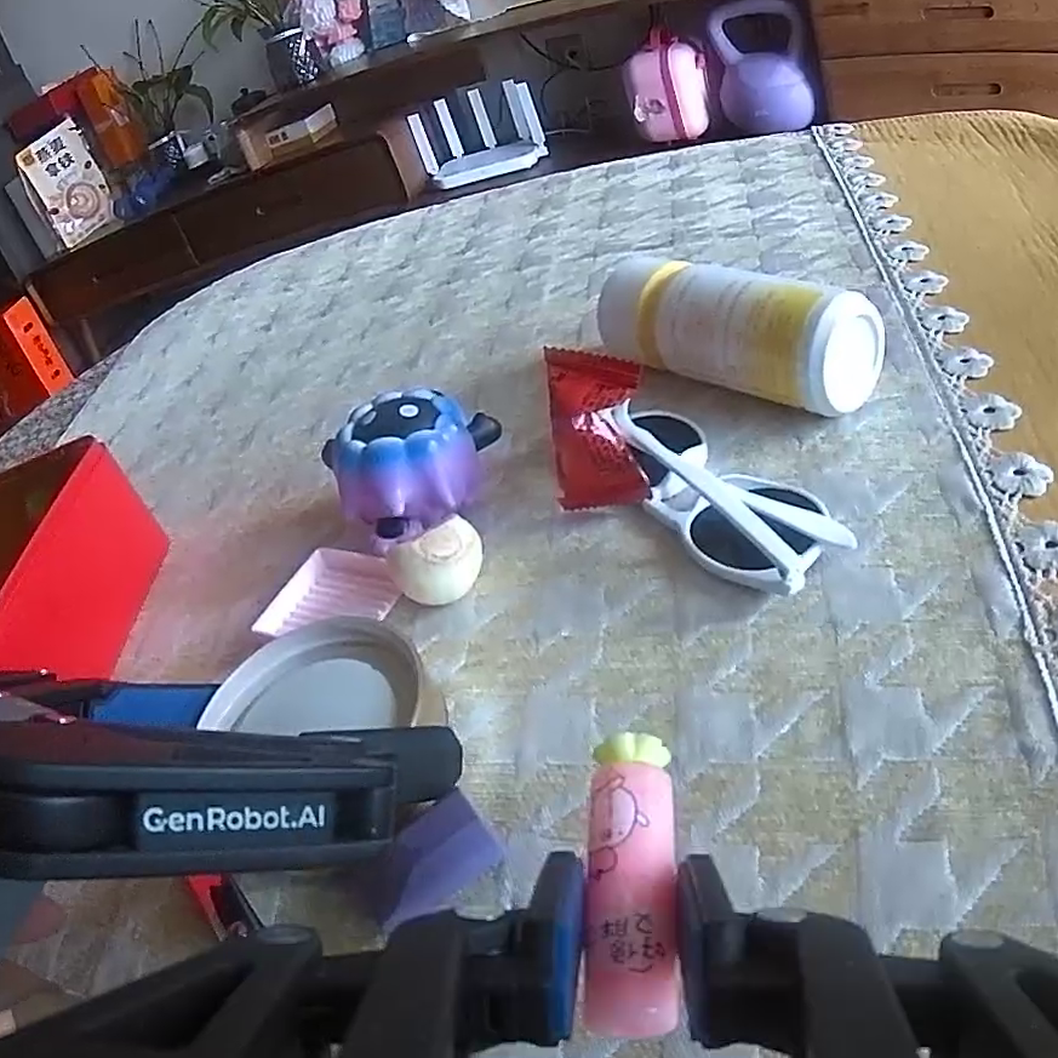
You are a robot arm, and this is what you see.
Input: Seen from behind a backlit sign showing this photo, does the toy appear to the left or right of the yellow cap @ (x=655, y=753)?
a) right
b) left
Output: a
Input: Scanning this photo from top to bottom, which do you reach first, the pink tube or the toy?
a) the pink tube
b) the toy
Output: b
Input: Sweeping upward from the bottom border of the picture, would the pink tube be reached before the toy?
a) no
b) yes
Output: b
Input: Suppose the toy is moved to where the pink tube now sits. Which way does it go in the image, right or left?
a) right
b) left
Output: a
Input: Which way should I slide the crop box to centre the box @ (x=1, y=364), right or left?
a) right
b) left
Output: b
Input: If two balls were rolled at equal speed straight from the camera, one to the yellow cap @ (x=655, y=753) and one to the toy, which object would be hit later, the toy or the yellow cap @ (x=655, y=753)?
a) the toy
b) the yellow cap
Output: a
